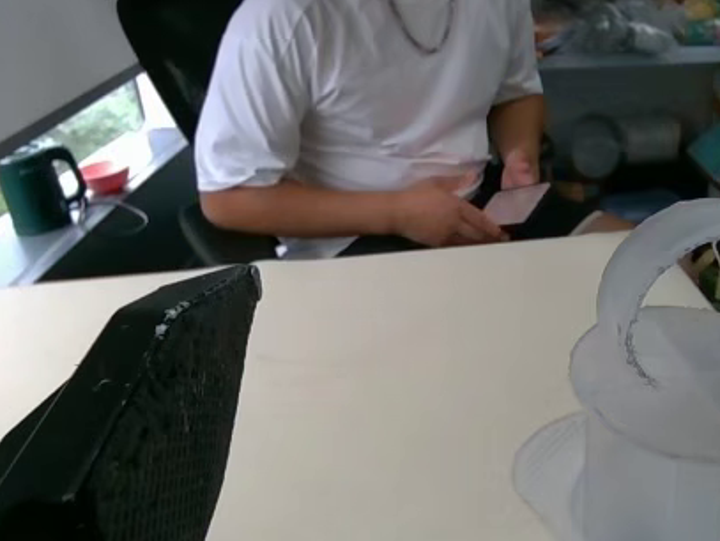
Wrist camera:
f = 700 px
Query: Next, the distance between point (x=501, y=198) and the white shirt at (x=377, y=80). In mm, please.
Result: Somewhere around 239 mm.
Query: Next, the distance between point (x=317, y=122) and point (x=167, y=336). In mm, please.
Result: Somewhere around 903 mm.
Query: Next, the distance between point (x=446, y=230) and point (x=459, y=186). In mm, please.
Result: Somewhere around 131 mm.
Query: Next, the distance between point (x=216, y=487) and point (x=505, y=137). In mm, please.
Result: Somewhere around 1068 mm.
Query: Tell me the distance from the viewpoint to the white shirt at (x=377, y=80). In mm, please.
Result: It's roughly 935 mm from the lens.
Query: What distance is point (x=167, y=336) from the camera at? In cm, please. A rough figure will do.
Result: 8 cm, roughly.
